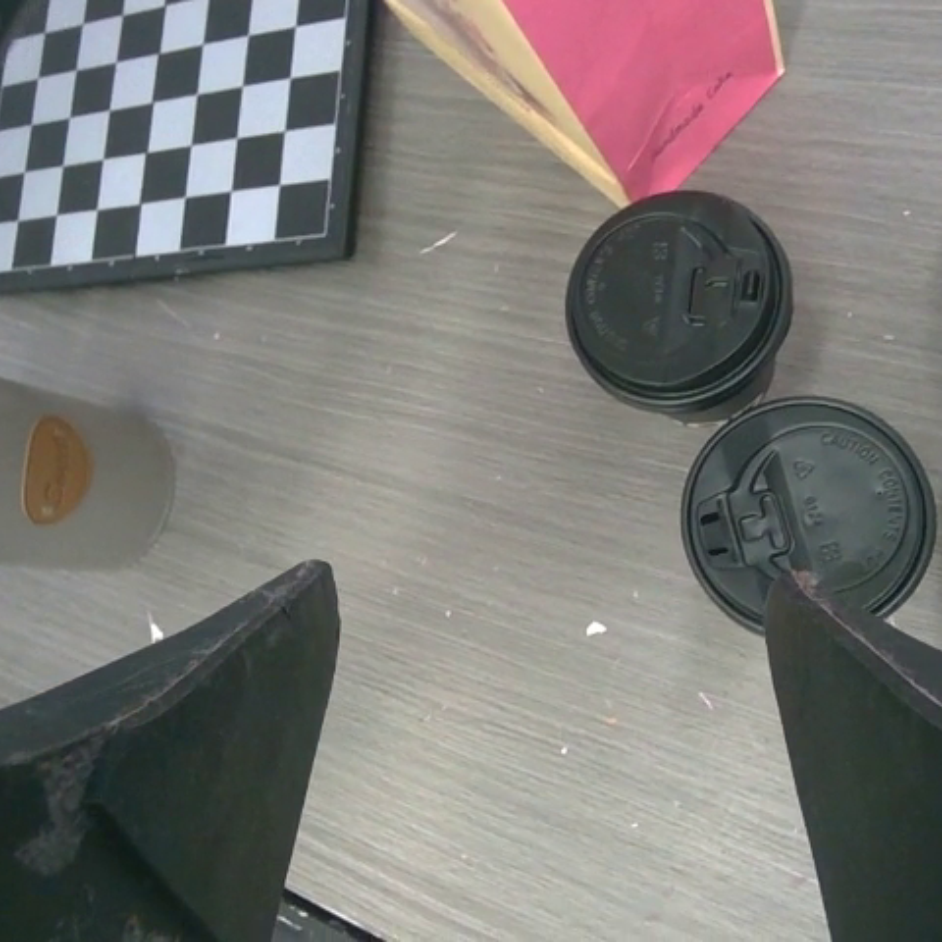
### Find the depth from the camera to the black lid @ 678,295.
It's about 32.8 cm away.

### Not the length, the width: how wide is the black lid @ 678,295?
Looks like 8.5 cm.

